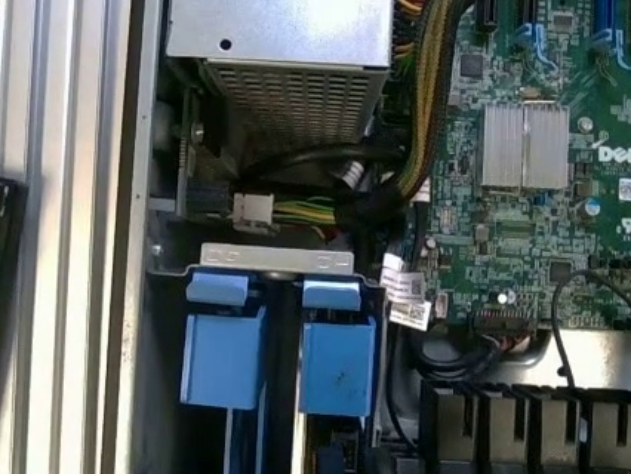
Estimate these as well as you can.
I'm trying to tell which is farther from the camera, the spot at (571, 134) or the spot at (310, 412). The spot at (571, 134)
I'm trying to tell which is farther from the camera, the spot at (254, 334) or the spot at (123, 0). The spot at (123, 0)
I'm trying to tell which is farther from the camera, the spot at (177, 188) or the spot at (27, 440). The spot at (27, 440)
